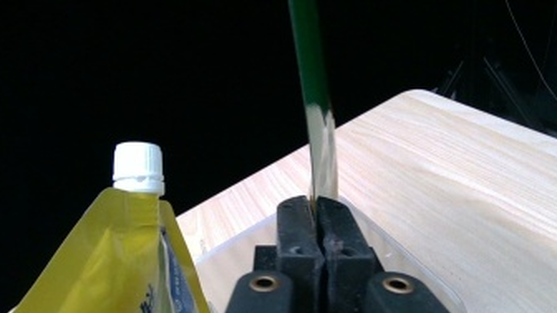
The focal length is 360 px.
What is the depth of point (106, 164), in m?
0.832
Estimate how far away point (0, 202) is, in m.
0.793
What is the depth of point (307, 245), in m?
0.082
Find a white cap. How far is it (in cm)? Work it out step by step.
Position in the image: (138, 178)
Edge pixels: (113, 168), (161, 168)
Span in pixels = 161 - 113 = 48 px
Physical span ≈ 2.0 cm
Distance from the camera = focal length * physical span / span in pixels = 360 * 2.0 / 48 = 15.0 cm
